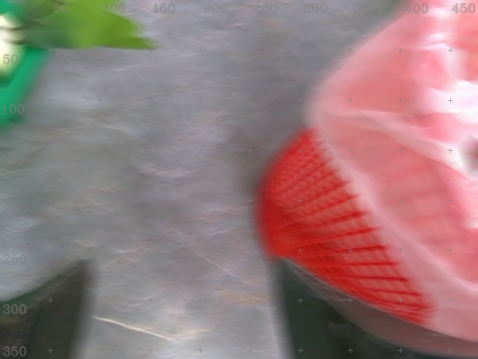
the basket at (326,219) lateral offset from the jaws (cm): right 9.6
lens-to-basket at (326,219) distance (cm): 25.3
